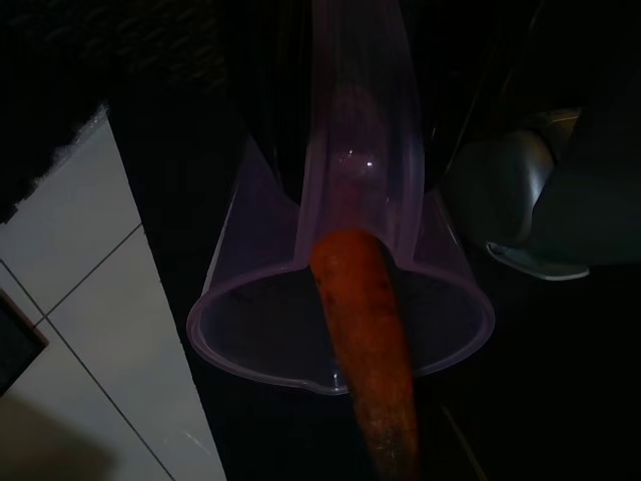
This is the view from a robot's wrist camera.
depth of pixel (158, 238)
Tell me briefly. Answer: From where the picture was taken, pixel (158, 238) is about 63.3 cm away.
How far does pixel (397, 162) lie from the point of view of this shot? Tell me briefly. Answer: Looking through the camera, pixel (397, 162) is about 7.3 cm away.
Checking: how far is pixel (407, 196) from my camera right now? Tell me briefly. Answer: The distance from the camera to pixel (407, 196) is 7.4 cm.
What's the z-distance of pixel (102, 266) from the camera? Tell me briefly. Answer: In this image, the depth of pixel (102, 266) is roughly 64.2 cm.
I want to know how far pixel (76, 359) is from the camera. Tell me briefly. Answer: Measured from the camera, pixel (76, 359) is 64.5 cm away.
